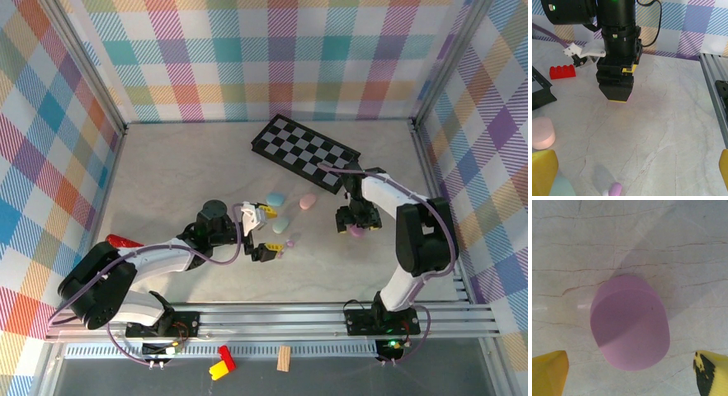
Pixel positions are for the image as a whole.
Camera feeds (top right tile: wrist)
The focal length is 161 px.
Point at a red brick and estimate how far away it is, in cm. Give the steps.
Pixel: (562, 72)
Edge pixels: (549, 73), (575, 70)
Apparent size = √((575 - 549)² + (73 - 70)²) = 26 px
True size ≈ 6.5 cm
Distance = focal length × true size / apparent size = 161 × 6.5 / 26 = 40.2 cm
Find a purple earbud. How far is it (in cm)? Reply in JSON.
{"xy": [615, 190], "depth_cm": 21.0}
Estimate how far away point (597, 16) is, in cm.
24.3
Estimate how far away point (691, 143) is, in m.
0.294
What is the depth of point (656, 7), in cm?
56.9
